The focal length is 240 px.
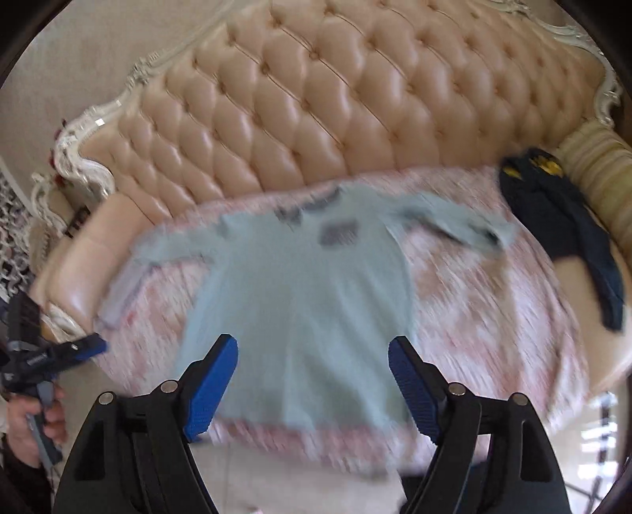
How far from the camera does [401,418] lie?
0.224 m

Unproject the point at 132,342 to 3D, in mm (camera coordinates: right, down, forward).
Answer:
(-380, 149, 405)

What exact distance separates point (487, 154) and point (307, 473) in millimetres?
817

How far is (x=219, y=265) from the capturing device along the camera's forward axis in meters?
0.476

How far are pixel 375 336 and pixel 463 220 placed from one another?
0.278 meters

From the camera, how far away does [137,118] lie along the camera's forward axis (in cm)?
52.7

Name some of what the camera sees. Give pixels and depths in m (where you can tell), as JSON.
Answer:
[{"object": "striped bolster cushion", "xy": [600, 178]}, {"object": "light blue long-sleeved shirt", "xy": [308, 301], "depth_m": 0.352}, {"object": "tufted peach sofa", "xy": [316, 119], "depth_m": 0.522}, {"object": "dark navy garment", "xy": [565, 233]}, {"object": "pink-and-white patterned cover", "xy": [474, 308], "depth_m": 0.273}]

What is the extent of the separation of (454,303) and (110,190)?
1.133m

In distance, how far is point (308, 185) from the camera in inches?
25.88

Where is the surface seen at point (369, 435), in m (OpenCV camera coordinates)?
(0.069, 0.186, 0.228)

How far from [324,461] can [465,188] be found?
577 millimetres

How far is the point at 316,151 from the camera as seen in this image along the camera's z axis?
0.583m

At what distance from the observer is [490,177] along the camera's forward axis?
45.9 centimetres

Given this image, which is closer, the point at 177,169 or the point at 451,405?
the point at 451,405

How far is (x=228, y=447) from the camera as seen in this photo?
0.880 ft

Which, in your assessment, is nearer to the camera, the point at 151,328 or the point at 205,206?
the point at 151,328

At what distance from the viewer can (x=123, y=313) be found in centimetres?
46.7

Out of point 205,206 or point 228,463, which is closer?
point 228,463
